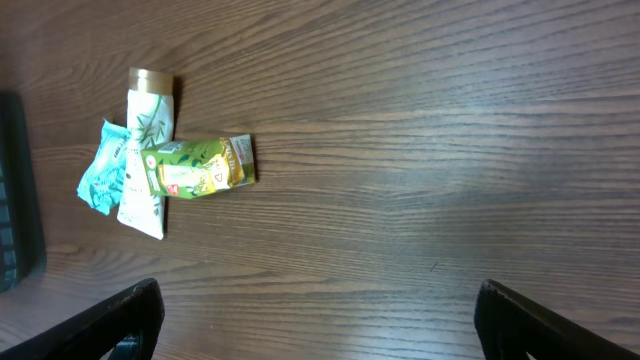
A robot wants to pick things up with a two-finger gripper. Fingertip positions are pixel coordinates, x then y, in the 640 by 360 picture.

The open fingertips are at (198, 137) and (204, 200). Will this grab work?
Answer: Yes

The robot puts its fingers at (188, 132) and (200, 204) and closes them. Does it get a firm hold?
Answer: Yes

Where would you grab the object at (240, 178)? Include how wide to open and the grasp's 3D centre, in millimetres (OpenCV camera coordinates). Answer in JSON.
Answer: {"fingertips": [[199, 133], [204, 204]], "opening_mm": 82, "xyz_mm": [-133, -10, 374]}

